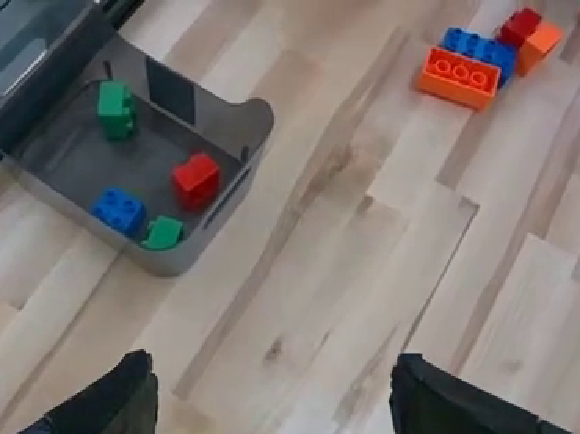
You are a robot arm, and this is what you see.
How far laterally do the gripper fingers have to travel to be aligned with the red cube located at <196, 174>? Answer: left: 37 millimetres
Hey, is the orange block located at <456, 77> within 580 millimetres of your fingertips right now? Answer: yep
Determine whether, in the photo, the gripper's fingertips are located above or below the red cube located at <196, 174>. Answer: below
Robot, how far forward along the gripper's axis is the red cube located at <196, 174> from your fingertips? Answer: 297 millimetres
